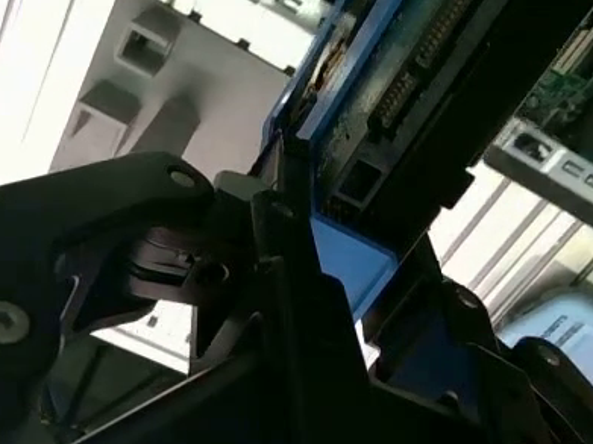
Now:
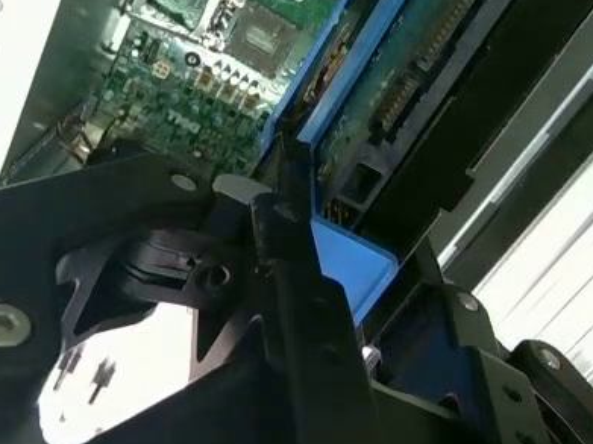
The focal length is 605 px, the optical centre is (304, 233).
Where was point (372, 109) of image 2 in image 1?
moved
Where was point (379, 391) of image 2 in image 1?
on the gripper
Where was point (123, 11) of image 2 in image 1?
out of view
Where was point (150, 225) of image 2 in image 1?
on the gripper
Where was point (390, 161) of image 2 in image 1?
moved
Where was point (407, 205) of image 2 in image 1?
moved
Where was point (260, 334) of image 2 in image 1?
on the gripper
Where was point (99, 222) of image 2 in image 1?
on the gripper
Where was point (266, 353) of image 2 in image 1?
on the gripper
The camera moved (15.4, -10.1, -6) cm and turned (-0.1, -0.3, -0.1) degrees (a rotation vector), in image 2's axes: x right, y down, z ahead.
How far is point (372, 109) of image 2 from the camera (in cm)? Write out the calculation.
Same point in image 1: it moved, so can't triangulate
Estimated depth ≈ 12.6 cm
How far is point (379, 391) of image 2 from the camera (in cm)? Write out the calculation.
Same point in image 1: it moves with the camera, so can't triangulate
Estimated depth ≈ 8.7 cm
